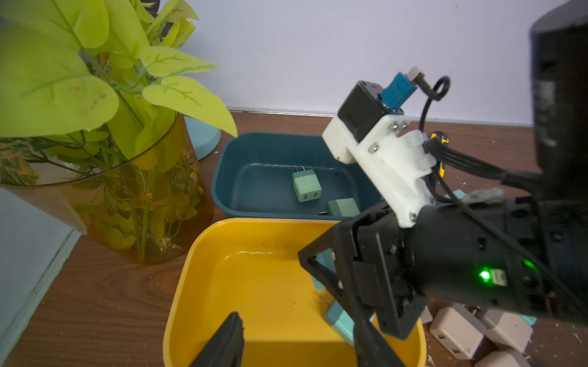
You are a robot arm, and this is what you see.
Q: Is the fingertip distance to the teal plug at (305, 181) shorter than 10 centimetres? (Y/N)
A: N
